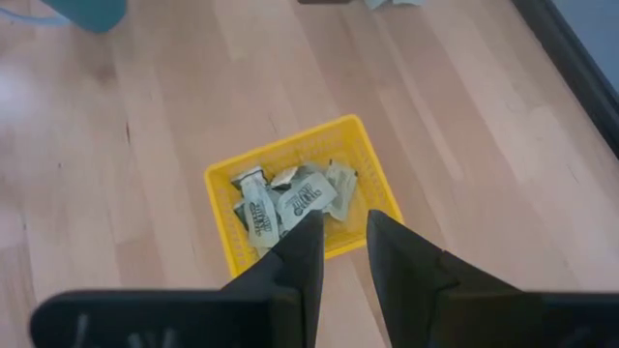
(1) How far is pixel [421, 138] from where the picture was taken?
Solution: 34 centimetres
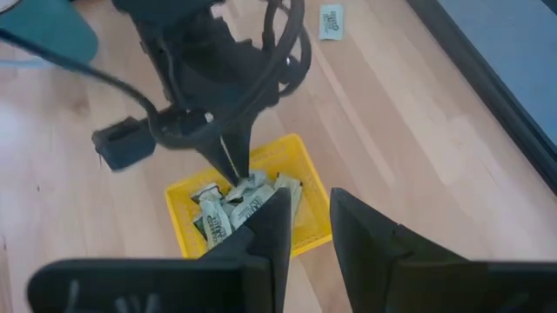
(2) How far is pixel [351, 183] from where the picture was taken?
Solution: 33 centimetres
